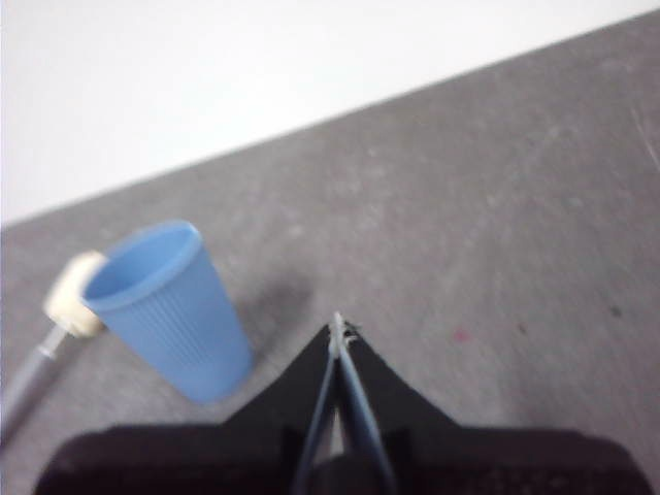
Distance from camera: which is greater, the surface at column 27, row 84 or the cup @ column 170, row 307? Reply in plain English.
The more distant is the surface at column 27, row 84.
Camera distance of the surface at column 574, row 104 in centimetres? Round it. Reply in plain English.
Maybe 49 centimeters.
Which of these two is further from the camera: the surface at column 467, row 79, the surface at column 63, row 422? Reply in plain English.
The surface at column 467, row 79 is more distant.
